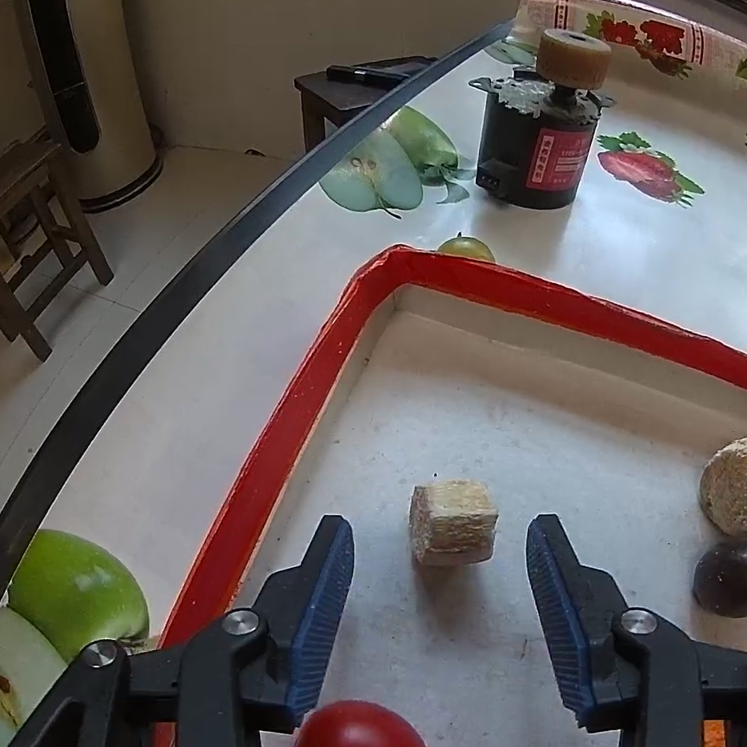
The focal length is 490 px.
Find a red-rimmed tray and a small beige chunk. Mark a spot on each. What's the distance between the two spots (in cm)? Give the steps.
Red-rimmed tray: pixel (304, 428), depth ≈ 13.9 cm
Small beige chunk: pixel (453, 523), depth ≈ 12.1 cm
Difference in the image plane ≈ 4.8 cm
Depth difference = 13.9 - 12.1 = 1.8 cm
Total distance = sqrt(difference in the image plane^2 + depth difference^2) = sqrt(4.8^2 + 1.8^2) = 5.1 cm
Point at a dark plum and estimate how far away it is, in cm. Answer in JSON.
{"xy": [737, 580], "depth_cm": 11.8}
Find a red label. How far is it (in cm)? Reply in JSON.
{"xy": [561, 160], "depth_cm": 21.5}
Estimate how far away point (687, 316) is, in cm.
20.8
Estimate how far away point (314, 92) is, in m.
0.902
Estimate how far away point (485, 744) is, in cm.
11.0
